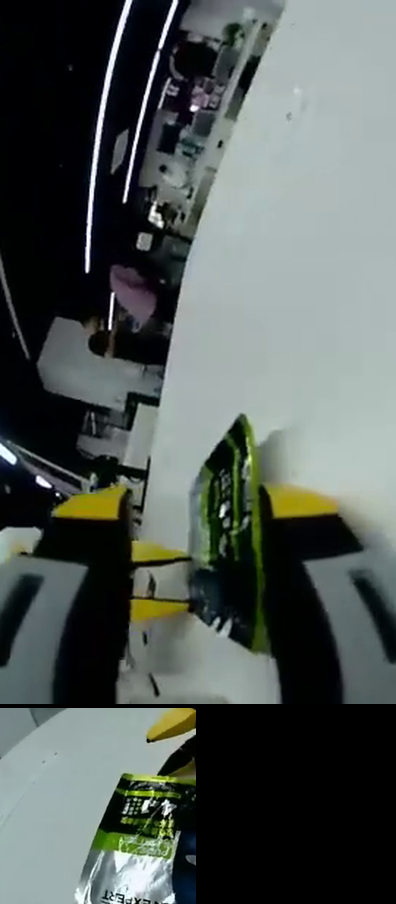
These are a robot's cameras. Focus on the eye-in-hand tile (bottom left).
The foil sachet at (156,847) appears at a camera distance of 148 mm.
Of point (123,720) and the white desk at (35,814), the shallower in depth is the white desk at (35,814).
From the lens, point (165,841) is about 148 mm away.
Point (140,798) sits 198 mm from the camera.
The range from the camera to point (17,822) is 290 mm.
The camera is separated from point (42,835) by 233 mm.
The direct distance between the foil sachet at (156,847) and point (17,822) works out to 236 mm.
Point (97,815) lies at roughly 210 mm from the camera.
